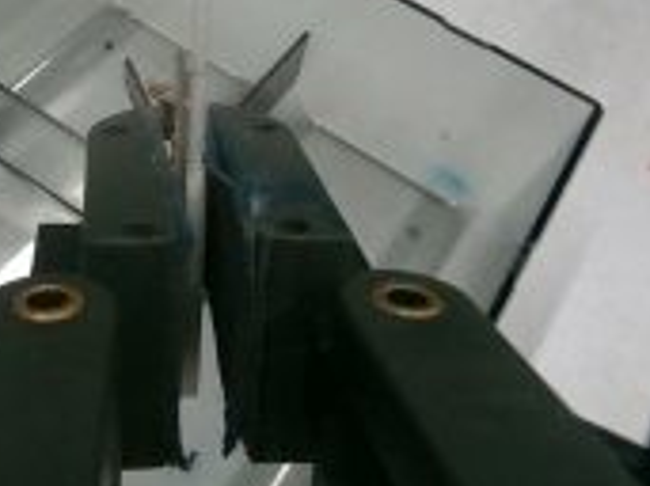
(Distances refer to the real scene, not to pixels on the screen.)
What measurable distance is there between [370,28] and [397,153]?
39 millimetres

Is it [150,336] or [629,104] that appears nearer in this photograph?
[150,336]

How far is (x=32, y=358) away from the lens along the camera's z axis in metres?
0.07

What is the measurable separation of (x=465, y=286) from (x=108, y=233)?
13.0cm

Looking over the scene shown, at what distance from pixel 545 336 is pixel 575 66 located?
0.304ft

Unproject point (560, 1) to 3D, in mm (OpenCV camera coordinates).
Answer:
(69, -73, 270)

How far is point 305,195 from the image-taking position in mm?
92

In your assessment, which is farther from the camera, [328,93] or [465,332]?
[328,93]

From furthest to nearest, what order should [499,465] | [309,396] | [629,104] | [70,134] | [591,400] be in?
[629,104] > [591,400] > [70,134] > [309,396] > [499,465]

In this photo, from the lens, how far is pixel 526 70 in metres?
0.18

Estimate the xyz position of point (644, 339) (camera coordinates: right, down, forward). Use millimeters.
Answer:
(70, 22, 207)

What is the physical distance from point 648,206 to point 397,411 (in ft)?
0.59

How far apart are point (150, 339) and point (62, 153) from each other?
0.09 m

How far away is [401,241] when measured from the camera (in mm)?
200

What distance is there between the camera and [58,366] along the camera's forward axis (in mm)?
65

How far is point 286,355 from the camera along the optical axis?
0.09 metres

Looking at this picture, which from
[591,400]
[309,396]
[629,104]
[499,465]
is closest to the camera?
[499,465]

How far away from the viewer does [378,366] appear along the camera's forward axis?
72mm

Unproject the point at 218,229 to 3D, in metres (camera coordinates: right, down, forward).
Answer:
(-0.013, -0.002, 0.096)

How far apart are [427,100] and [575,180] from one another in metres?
0.05

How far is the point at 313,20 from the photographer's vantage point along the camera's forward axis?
0.19m

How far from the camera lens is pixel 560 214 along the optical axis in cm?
22.2

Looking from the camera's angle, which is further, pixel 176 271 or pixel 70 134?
pixel 70 134
